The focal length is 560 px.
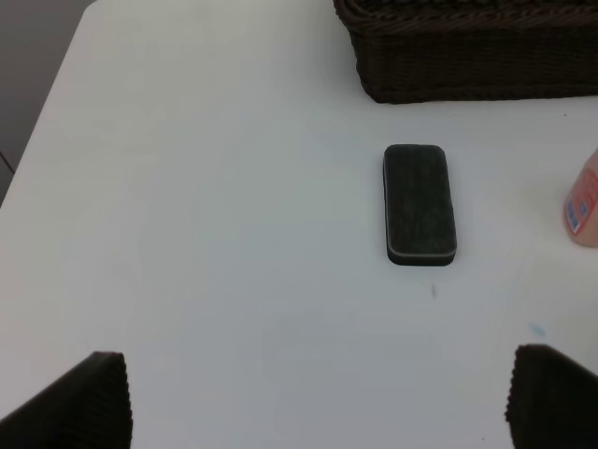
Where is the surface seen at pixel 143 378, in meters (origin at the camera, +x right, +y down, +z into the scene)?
(-0.107, 0.100, 0.380)

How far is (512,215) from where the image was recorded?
44.9 cm

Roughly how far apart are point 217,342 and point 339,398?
0.302 feet

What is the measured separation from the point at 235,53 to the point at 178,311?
0.930 feet

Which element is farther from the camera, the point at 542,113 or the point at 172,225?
the point at 542,113

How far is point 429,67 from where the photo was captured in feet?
1.572

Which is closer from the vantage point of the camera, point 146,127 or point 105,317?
point 105,317

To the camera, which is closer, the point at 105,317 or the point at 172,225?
the point at 105,317

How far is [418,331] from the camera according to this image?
395 mm

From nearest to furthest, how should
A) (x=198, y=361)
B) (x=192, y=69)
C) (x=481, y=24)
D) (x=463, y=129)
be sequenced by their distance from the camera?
(x=198, y=361) → (x=481, y=24) → (x=463, y=129) → (x=192, y=69)

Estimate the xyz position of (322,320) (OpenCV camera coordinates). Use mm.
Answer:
(13, 65, 402)

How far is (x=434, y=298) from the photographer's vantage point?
409 millimetres

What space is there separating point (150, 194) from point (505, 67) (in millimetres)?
314

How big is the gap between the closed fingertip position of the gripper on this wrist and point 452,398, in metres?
0.273

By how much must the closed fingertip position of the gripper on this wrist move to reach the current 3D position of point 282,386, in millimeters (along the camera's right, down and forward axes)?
(-17, 74, 252)

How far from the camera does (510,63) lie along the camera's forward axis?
1.557 feet

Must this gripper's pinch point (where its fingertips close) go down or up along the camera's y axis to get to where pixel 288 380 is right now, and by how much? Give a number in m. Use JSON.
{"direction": "down", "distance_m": 0.071}

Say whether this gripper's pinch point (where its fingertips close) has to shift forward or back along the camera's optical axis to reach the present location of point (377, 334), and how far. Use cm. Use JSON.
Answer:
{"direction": "forward", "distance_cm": 27.1}

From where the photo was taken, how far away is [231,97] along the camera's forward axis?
0.533m

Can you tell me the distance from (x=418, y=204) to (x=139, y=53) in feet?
1.068

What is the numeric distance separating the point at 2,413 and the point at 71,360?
51 millimetres

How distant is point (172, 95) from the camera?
0.536 metres

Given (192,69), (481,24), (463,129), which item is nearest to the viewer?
(481,24)

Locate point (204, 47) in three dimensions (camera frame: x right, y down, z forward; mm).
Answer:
(-101, -183, 575)

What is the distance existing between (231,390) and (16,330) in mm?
161

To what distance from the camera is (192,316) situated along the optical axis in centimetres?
40.6

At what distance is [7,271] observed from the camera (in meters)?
0.432
